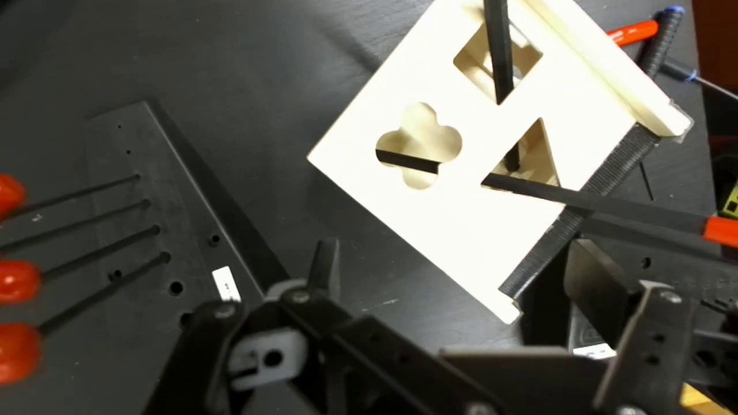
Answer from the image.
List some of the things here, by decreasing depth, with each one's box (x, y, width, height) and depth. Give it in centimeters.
- screwdriver: [607, 20, 131, 81], 33.1 cm
- wooden shape sorter box: [308, 0, 383, 323], 22.4 cm
- black stick: [484, 0, 36, 172], 19.8 cm
- black rod with orange handle: [482, 173, 224, 62], 19.5 cm
- screwdriver: [0, 225, 160, 79], 12.5 cm
- screwdriver: [0, 252, 171, 132], 10.7 cm

